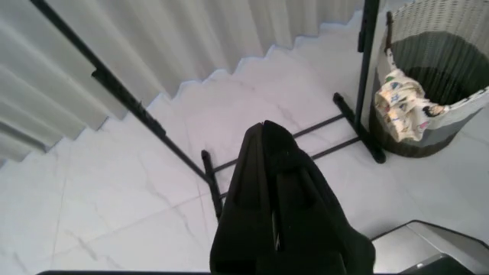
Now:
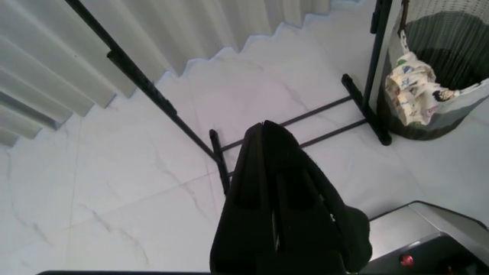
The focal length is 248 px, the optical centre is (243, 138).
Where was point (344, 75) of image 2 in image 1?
[335, 94]
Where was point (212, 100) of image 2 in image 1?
[204, 121]
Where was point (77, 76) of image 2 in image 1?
[69, 99]
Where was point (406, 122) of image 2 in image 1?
[399, 139]
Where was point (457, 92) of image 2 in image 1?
[446, 107]
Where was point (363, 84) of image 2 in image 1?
[354, 102]
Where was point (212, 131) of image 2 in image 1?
[203, 152]
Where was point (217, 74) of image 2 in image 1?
[210, 95]
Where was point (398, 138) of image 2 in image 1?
[392, 156]
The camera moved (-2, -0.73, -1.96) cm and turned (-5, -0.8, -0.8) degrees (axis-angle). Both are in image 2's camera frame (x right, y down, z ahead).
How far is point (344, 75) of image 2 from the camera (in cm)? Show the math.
In image 1: (335, 94)
Lens distortion: small
Corrected for the turn = (335, 94) rotated by (5, 0.8, 0.8) degrees = (342, 72)
Shift in y = 72 - 75 = -3 px, too small to triangulate
Estimated depth ≈ 121.7 cm
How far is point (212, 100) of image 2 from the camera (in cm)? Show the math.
In image 1: (204, 121)
Lens distortion: small
Corrected for the turn = (204, 121) rotated by (5, 0.8, 0.8) degrees = (208, 99)
Shift in x = 208 - 212 = -4 px, too small to triangulate
Estimated depth ≈ 141.8 cm
